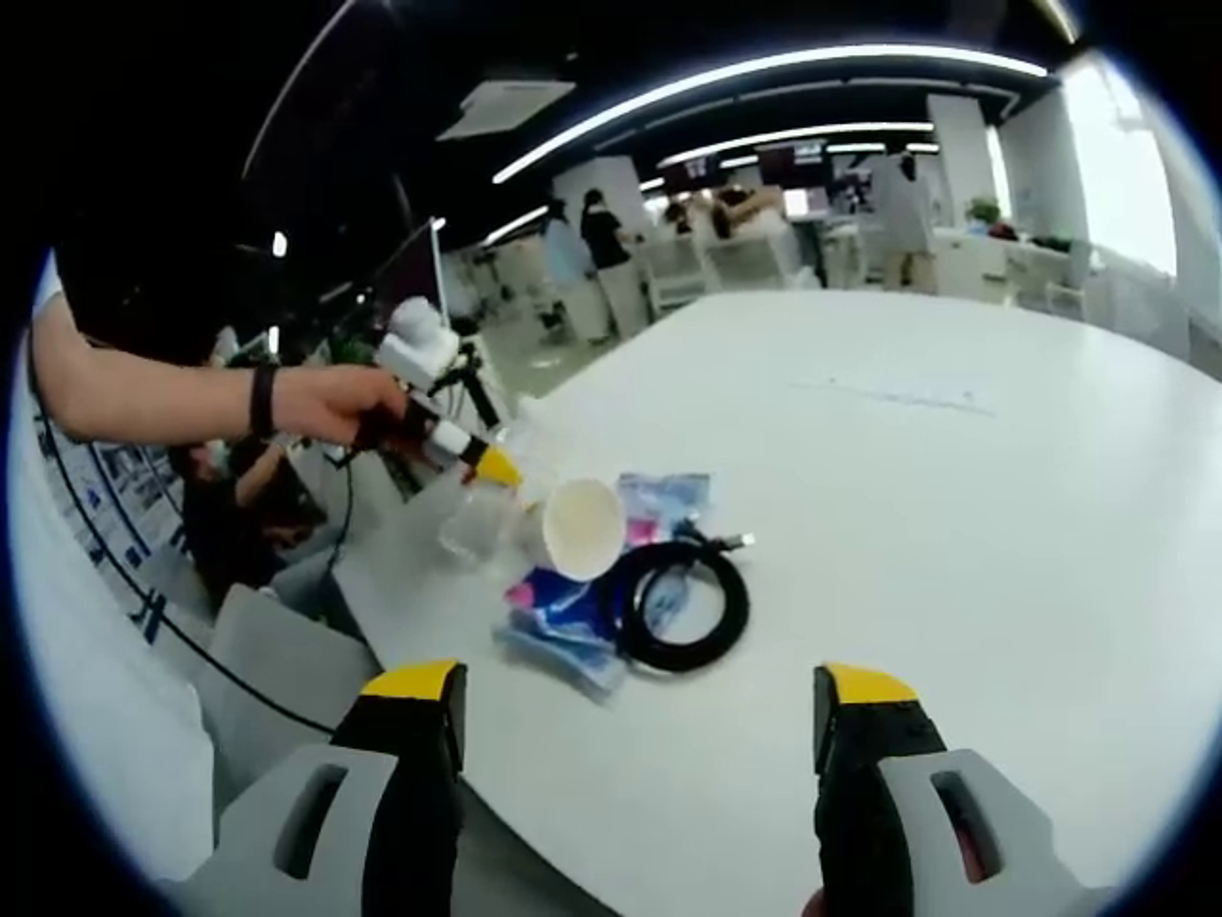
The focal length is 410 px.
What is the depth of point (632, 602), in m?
0.279
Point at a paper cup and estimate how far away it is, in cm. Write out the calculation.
Location: (575, 530)
Opposite edges: (558, 569), (596, 479)
Size in pixels = sqrt((596 - 558)^2 + (569 - 479)^2) = 98 px
Real size ≈ 6.9 cm
Depth = focal length * real size / size in pixels = 410 * 6.9 / 98 = 28.9 cm
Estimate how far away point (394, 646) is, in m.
0.327
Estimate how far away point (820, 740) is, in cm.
8.0
